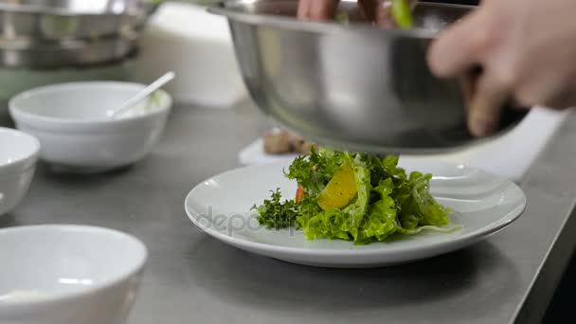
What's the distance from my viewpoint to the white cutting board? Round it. Maybe 51 inches.
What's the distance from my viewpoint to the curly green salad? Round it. Maybe 40 inches.
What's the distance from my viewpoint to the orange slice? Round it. Maybe 40 inches.
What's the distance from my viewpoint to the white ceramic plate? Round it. Maybe 40 inches.
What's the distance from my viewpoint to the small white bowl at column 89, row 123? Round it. Maybe 46 inches.
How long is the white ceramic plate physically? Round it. It comes to about 11 inches.
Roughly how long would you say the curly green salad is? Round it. My estimate is 6 inches.
